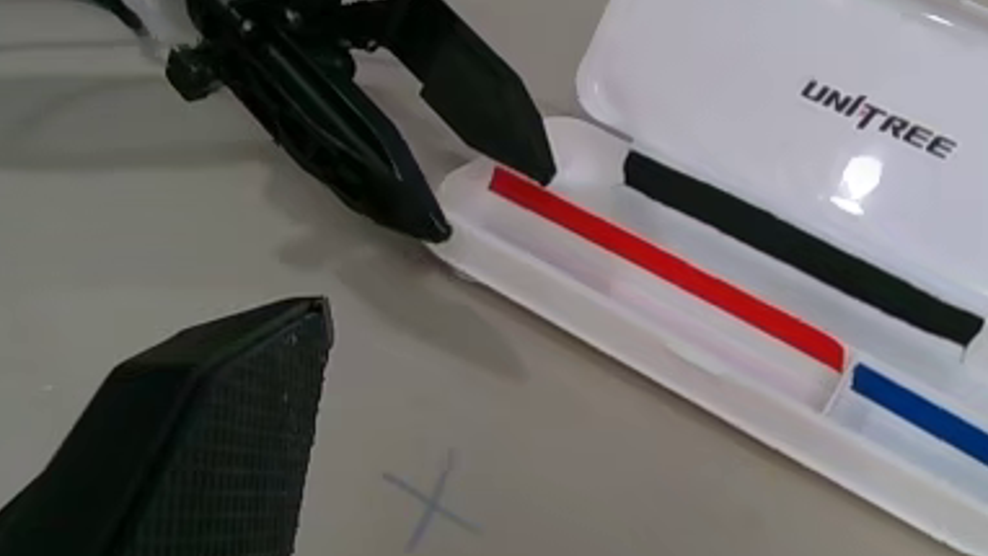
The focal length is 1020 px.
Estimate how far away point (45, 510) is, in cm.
6.3
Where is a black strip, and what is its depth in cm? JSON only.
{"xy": [653, 179], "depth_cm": 35.1}
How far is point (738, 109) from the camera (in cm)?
33.8
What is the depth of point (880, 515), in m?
0.262
